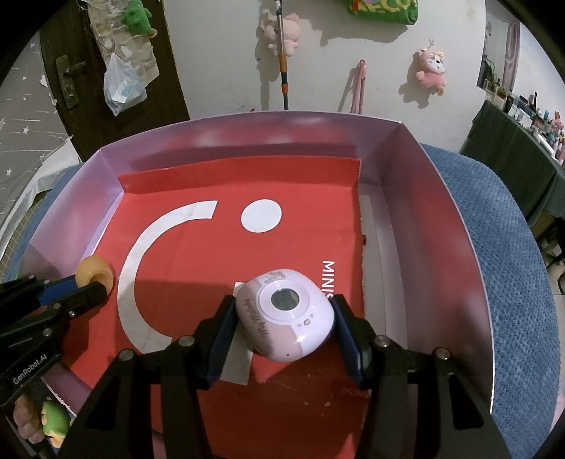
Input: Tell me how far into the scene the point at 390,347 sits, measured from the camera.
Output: 0.068 m
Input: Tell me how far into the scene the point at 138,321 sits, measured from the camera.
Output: 0.126 m
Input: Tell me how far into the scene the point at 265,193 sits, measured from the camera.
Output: 0.181 m
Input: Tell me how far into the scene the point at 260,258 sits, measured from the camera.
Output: 0.150 m
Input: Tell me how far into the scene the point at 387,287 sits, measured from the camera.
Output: 0.129 m
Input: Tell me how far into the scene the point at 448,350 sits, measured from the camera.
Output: 0.064 m
